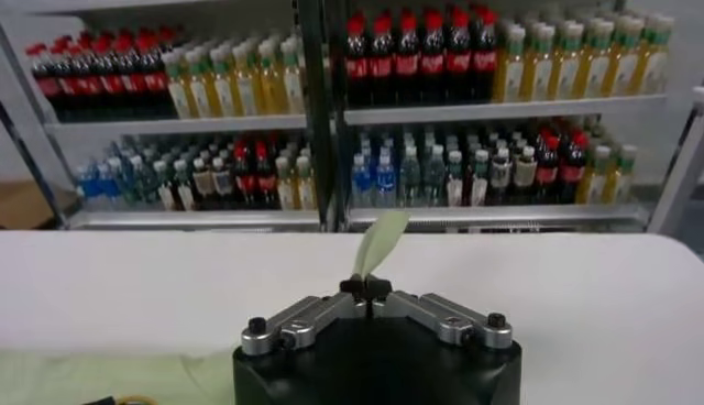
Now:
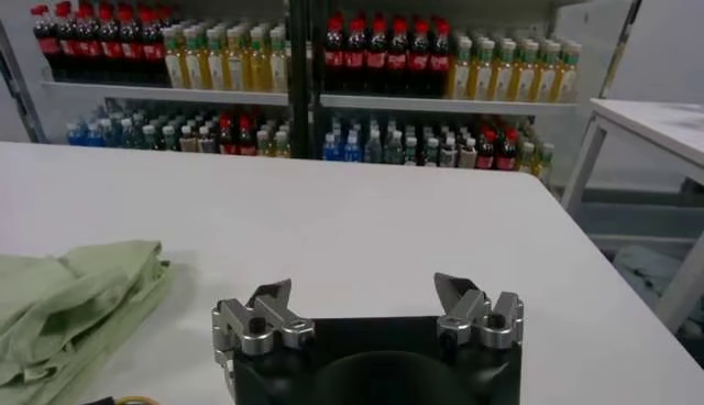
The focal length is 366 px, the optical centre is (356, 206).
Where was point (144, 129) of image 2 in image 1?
[155, 166]
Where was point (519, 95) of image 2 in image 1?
[589, 90]
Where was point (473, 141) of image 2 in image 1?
[532, 150]
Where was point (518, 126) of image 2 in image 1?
[583, 123]
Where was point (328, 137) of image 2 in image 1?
[356, 158]
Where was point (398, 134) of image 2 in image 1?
[439, 149]
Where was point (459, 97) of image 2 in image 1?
[511, 99]
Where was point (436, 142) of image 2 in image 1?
[485, 155]
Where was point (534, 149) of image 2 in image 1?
[609, 153]
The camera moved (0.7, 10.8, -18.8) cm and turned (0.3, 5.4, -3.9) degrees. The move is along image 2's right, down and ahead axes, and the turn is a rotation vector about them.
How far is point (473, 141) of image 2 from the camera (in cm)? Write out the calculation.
Same point in image 1: (532, 150)
Lens distortion: small
With the camera's turn undone = (532, 150) rotated by (-0.3, -5.4, 3.9) degrees = (494, 165)
Parallax in y = 165 - 141 = 24 px
Pixels from centre = 165 - 206 = -41 px
Depth = (focal length * move down - pixels from centre * move ahead) / parallax = (366 * 10.8 - (-41) * (-18.8)) / 24 = (3952.8 - 770.8) / 24 = 3182 / 24 = 132.6 cm
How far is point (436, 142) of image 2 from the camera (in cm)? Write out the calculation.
Same point in image 1: (485, 155)
Lens distortion: small
With the camera's turn undone = (485, 155) rotated by (-0.3, -5.4, 3.9) degrees = (450, 166)
Parallax in y = 166 - 142 = 24 px
Pixels from centre = 166 - 206 = -40 px
Depth = (focal length * move down - pixels from centre * move ahead) / parallax = (366 * 10.8 - (-40) * (-18.8)) / 24 = (3952.8 - 752) / 24 = 3200.8 / 24 = 133.4 cm
